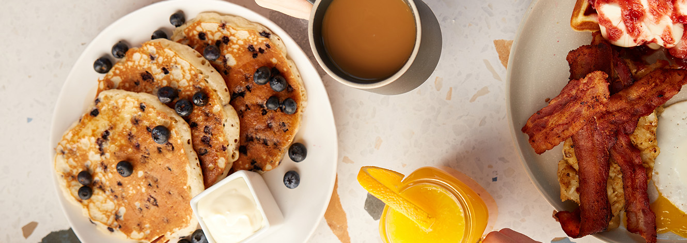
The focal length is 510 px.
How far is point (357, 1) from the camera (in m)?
0.450
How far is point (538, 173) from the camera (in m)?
0.514
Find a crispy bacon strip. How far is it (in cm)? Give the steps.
Position in the image: (590, 183)
Edge pixels: (584, 236), (594, 121)
Size in the image = sqrt((594 - 584)**2 + (236 - 121)**2) = 115 px
Actual size ~ 10.8 cm
Depth = focal length * actual size / size in the image = 510 * 10.8 / 115 = 47.9 cm
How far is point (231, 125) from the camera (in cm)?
54.0
